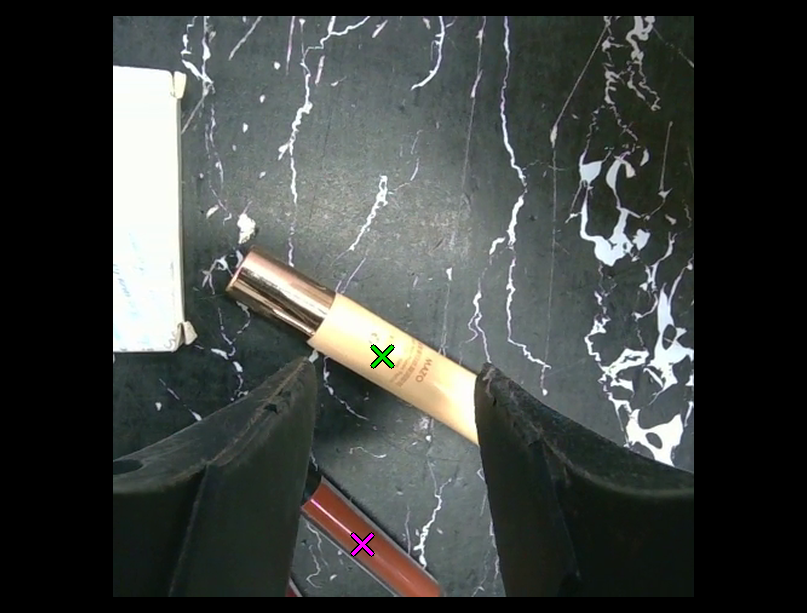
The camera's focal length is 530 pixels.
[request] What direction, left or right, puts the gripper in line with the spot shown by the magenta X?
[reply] Left
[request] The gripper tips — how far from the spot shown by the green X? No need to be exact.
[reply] 2 centimeters
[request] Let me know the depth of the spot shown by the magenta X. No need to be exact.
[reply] 18 centimeters
